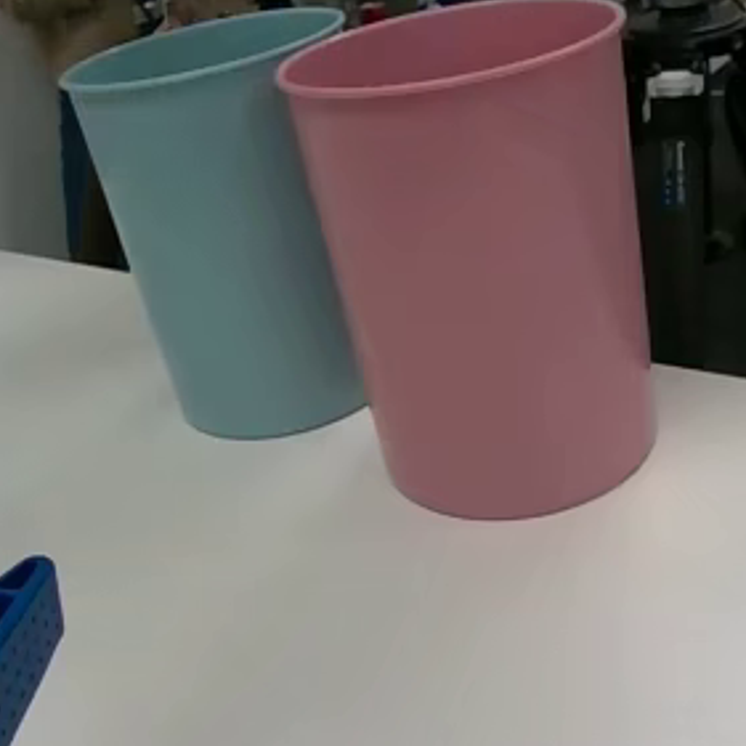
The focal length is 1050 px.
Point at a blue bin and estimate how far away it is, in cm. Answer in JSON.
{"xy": [203, 176], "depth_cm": 53.7}
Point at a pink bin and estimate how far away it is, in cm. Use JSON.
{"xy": [481, 229], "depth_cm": 43.6}
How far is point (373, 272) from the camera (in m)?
0.464
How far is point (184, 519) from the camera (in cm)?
54.4
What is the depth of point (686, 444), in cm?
52.7
